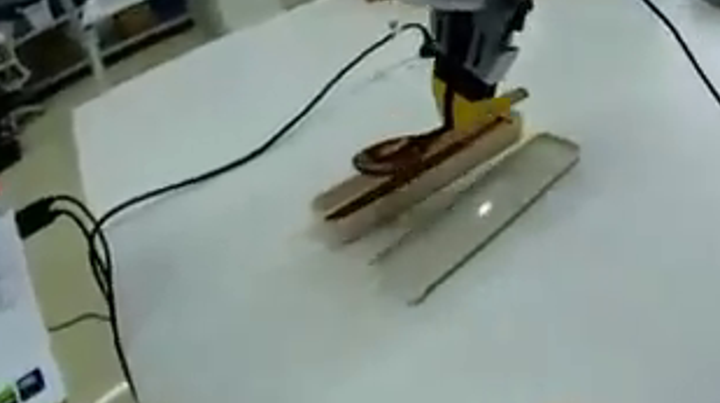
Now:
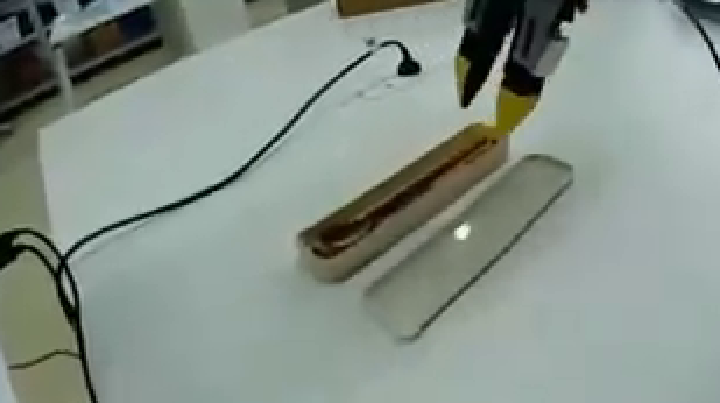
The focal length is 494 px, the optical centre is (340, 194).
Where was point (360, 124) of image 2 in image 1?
[380, 103]
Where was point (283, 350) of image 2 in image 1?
[297, 310]
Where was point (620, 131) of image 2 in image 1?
[629, 114]
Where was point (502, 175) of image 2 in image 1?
[511, 153]
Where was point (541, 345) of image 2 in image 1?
[536, 312]
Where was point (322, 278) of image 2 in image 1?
[334, 244]
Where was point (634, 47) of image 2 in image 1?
[652, 33]
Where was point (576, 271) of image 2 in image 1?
[575, 244]
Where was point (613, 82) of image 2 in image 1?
[627, 67]
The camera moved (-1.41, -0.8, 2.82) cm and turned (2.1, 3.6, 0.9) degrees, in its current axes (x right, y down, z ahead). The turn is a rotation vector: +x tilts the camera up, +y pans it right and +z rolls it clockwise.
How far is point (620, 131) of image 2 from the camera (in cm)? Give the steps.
Same point in image 1: (629, 114)
Lens distortion: too large to triangulate
Depth by eye ≈ 47.2 cm
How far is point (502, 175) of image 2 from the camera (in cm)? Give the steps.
Same point in image 1: (511, 153)
Lens distortion: too large to triangulate
Depth by eye ≈ 45.3 cm
